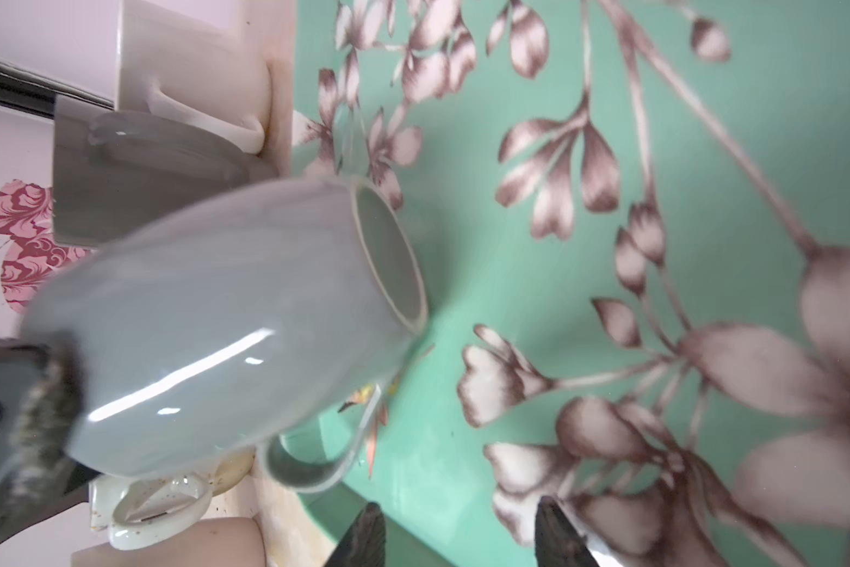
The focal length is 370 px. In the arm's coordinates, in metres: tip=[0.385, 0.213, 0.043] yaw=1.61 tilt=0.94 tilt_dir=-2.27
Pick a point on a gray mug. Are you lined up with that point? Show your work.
Gray mug: pixel (220, 338)
Going straight down, the gripper lands at: (523, 495)
Offset right in the picture ≈ -0.043 m
Offset up in the picture ≈ 0.044 m
Picture right, in the arm's axes = (cos(yaw), sin(yaw)) = (cos(1.61), sin(1.61)) = (-0.039, 0.999)
Picture up, in the arm's axes = (-sin(yaw), cos(yaw)) = (-0.999, -0.039)
Move = offset right × picture right + offset up × picture up = -0.043 × (-0.039, 0.999) + 0.044 × (-0.999, -0.039) = (-0.042, -0.045) m
Goal = tip + move = (0.385, 0.213) + (-0.042, -0.045) = (0.343, 0.168) m
Length of the move = √((-0.042)² + (-0.045)²) = 0.062 m
Lined up (within 0.02 m)? 0.062 ≥ 0.02, so no
